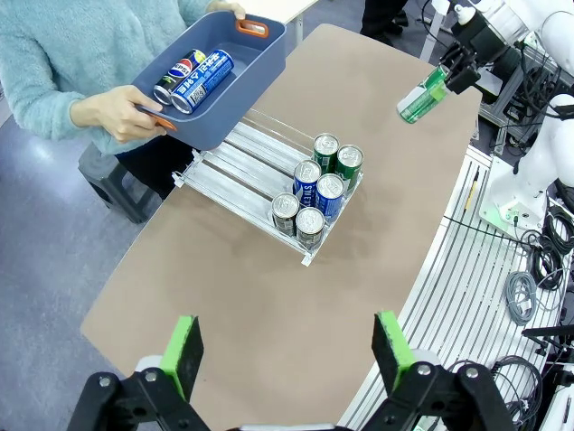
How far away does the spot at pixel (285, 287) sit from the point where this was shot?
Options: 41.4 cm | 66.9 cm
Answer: 66.9 cm
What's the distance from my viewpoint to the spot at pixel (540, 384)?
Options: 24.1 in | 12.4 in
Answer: 24.1 in
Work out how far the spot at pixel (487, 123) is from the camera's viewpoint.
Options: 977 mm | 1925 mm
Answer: 1925 mm
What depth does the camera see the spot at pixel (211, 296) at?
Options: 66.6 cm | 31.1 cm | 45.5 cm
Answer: 66.6 cm
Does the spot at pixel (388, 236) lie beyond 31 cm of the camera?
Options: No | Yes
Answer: Yes
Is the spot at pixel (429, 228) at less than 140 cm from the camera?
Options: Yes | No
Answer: Yes
